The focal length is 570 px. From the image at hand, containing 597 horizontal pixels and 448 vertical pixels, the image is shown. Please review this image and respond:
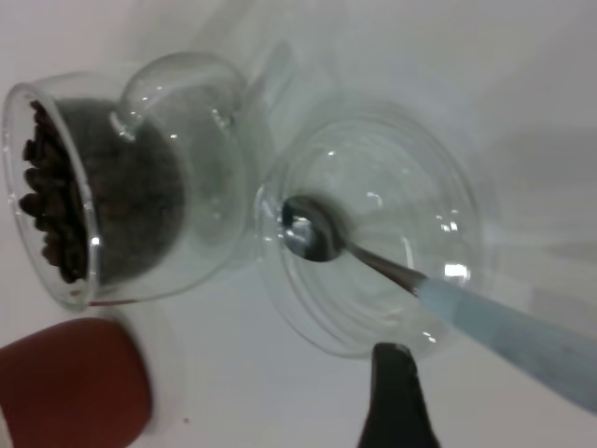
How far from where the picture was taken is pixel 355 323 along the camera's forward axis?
22.5 cm

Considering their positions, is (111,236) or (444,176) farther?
(111,236)

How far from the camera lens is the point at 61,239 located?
0.795 feet

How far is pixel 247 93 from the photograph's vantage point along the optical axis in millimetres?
245

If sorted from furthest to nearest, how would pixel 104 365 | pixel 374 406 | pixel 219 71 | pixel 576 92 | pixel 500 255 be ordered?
pixel 104 365
pixel 219 71
pixel 500 255
pixel 576 92
pixel 374 406

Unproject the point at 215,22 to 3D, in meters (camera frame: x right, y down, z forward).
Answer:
(-0.035, -0.091, 0.251)

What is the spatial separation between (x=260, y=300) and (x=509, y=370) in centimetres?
12.3

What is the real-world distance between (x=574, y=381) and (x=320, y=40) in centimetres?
14.1

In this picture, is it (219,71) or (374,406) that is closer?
(374,406)

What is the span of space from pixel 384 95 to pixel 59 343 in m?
0.268

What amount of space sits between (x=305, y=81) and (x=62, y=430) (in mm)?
254

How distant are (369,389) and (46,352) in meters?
0.219

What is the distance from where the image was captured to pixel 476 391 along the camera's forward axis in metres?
0.190

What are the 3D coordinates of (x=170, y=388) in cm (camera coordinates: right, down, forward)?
(-7.8, 10.0, 36.0)

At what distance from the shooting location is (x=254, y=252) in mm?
265

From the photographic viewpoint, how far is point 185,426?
35.5cm

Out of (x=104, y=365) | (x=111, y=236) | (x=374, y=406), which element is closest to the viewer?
(x=374, y=406)

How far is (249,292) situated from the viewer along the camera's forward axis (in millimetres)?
275

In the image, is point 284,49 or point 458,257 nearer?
point 458,257

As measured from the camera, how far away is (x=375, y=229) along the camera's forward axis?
8.18 inches

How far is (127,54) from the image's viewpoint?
313mm

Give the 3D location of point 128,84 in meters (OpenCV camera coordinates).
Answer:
(-0.091, -0.080, 0.314)

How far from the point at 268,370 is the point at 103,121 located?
13.9 centimetres
